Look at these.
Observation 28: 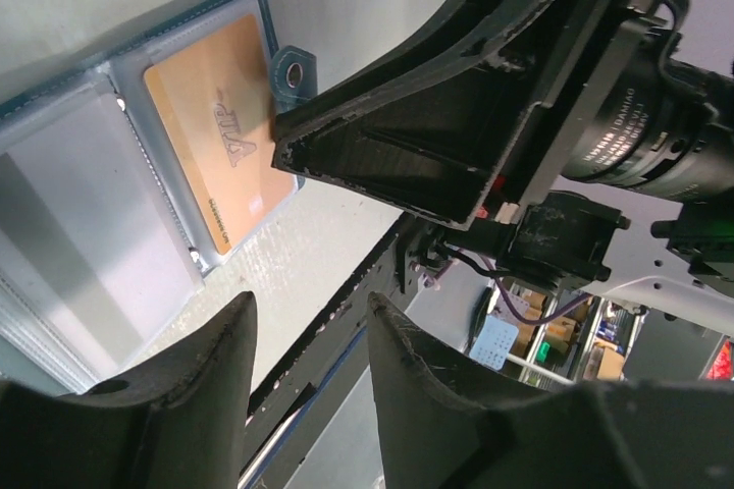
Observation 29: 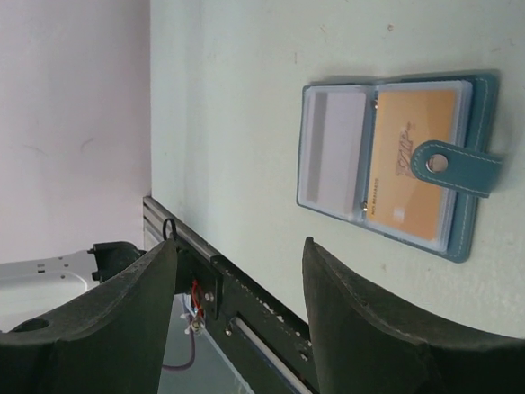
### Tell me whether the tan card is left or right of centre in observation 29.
Right.

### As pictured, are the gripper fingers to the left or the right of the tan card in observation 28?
Right.

